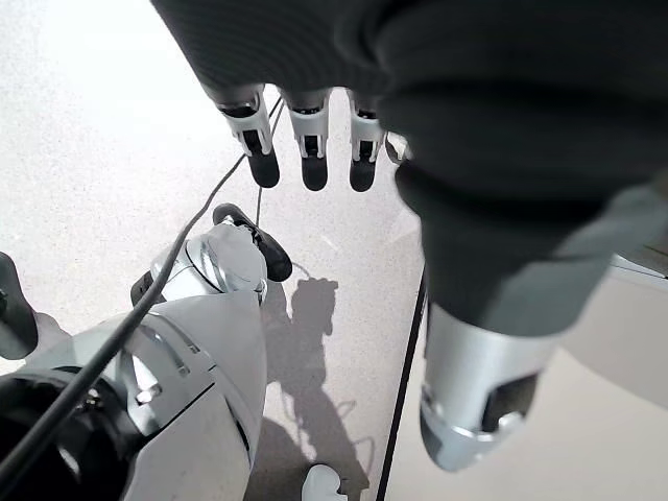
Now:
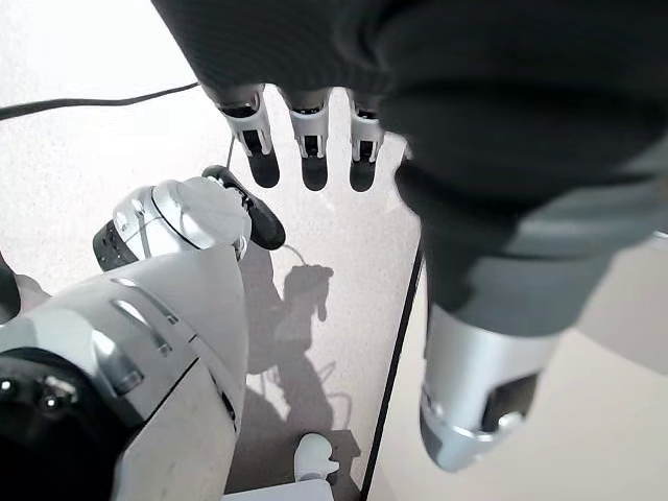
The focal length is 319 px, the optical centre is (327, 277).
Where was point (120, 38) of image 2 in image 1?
[138, 91]
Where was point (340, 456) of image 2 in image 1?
[349, 488]
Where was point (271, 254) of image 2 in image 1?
[283, 285]
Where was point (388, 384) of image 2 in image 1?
[396, 414]
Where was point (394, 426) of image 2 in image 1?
[403, 456]
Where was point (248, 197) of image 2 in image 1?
[257, 233]
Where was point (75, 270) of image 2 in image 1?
[91, 306]
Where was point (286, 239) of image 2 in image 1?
[292, 270]
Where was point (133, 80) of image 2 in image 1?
[149, 129]
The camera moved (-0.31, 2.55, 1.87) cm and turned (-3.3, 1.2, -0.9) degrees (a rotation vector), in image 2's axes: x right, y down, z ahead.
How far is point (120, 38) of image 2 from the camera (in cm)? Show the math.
Match in image 1: (138, 91)
Lens distortion: small
Without the rotation = (138, 91) rotated by (3.3, -1.2, 0.9) degrees = (125, 60)
Shift in y = 60 - 38 = 22 px
Pixels from centre = 60 - 277 = -217 px
Depth = (focal length * move down - pixels from centre * move ahead) / shift = (319 * 2.55 - (-217) * 1.87) / 22 = (813.45 - (-405.79)) / 22 = 1219.24 / 22 = 55.4 cm
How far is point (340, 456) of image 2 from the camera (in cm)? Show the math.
Match in image 1: (349, 488)
Lens distortion: small
Without the rotation = (349, 488) rotated by (3.3, -1.2, 0.9) degrees = (339, 463)
Shift in y = 463 - 456 = 7 px, too small to triangulate
Depth: about 89.3 cm
